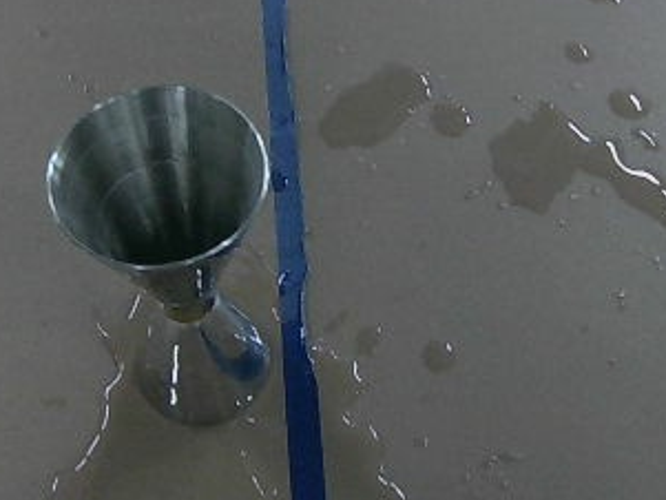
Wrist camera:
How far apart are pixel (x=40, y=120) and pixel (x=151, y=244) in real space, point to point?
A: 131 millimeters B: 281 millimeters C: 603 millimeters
A: 131 millimeters
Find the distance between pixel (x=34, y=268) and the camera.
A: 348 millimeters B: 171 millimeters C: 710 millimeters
A: 348 millimeters
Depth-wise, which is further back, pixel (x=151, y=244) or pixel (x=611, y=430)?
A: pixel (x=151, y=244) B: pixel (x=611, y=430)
B: pixel (x=611, y=430)
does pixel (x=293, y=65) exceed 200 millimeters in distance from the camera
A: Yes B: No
A: Yes
